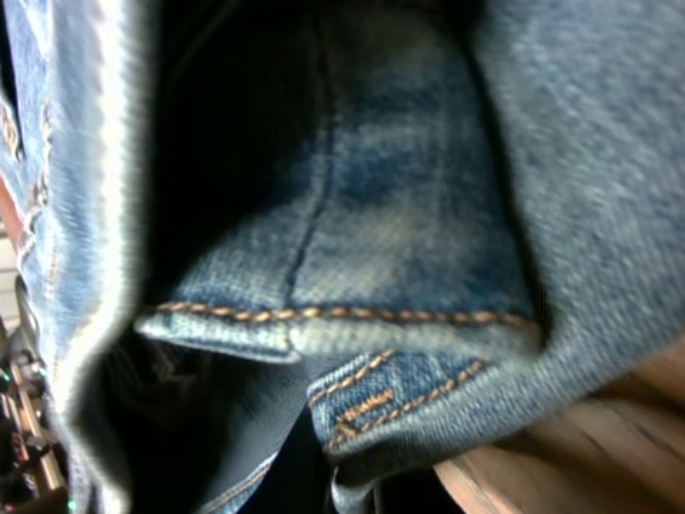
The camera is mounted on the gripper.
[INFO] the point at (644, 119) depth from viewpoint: 52mm.
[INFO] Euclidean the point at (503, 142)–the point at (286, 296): 37mm.
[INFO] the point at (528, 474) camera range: 80mm.
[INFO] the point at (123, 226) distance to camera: 63mm.
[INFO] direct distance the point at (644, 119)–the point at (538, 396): 38mm.
